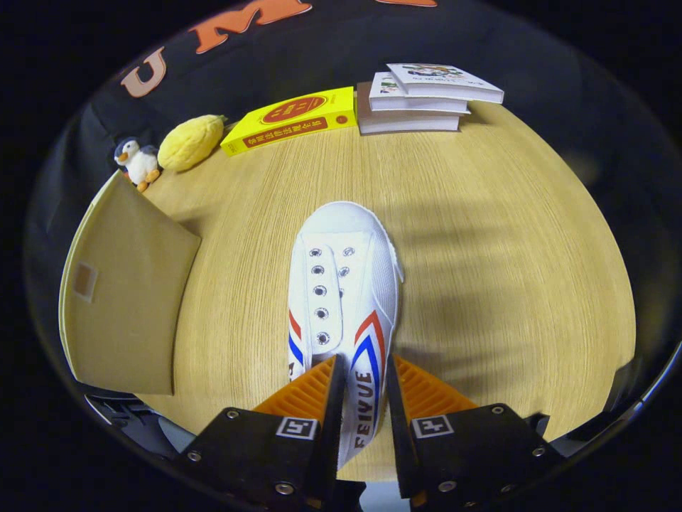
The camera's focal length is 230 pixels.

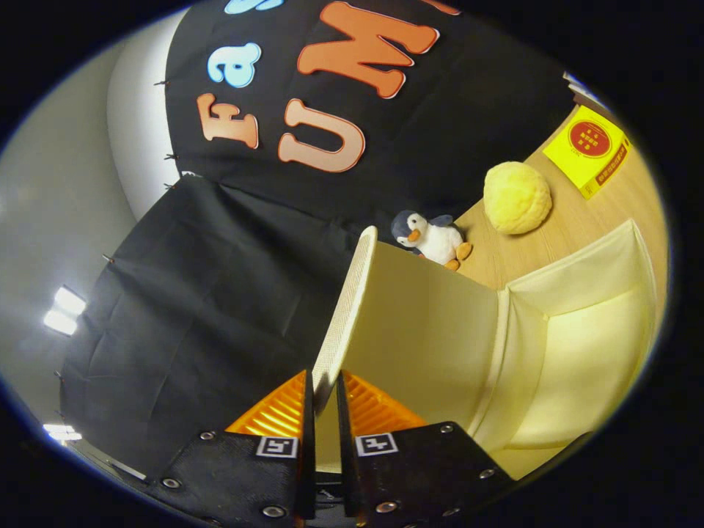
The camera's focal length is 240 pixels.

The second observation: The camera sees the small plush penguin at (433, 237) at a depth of 0.607m.
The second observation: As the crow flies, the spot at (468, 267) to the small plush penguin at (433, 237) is 0.137m.
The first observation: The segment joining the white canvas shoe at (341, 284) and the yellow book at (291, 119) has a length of 0.358m.
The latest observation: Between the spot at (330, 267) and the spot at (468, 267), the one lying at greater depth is the spot at (330, 267).
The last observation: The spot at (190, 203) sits 0.939m from the camera.
